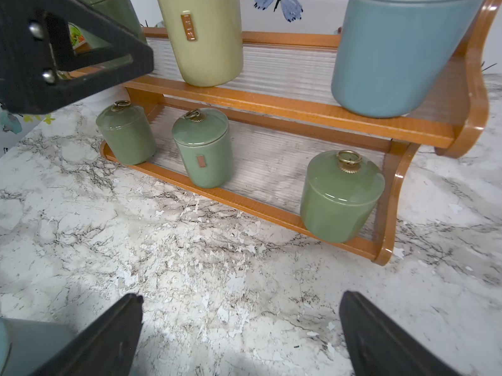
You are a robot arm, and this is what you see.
If this photo were flipped upside down, would the sage green canister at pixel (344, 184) appear above the blue jar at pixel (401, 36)?
Yes.
Moving your eyes downward from the top of the picture, which do you hit first: the sage green canister or the blue jar?
The blue jar.
Which way does the blue jar travel if it's shoved inward, toward the photo's middle, left or right?
Left.
In the camera view, is neither 'the gripper is left of the blue jar' nor 'the blue jar is right of the gripper' false?
Yes.
For the blue jar and the sage green canister to be equally far from the camera by moving only the blue jar, should the blue jar go toward the camera or away from the camera?
Away from the camera.
Seen from the wrist camera, if a straight sideways move brings the gripper against the sage green canister, which side of the sage green canister, left or right, stays untouched?
Right.
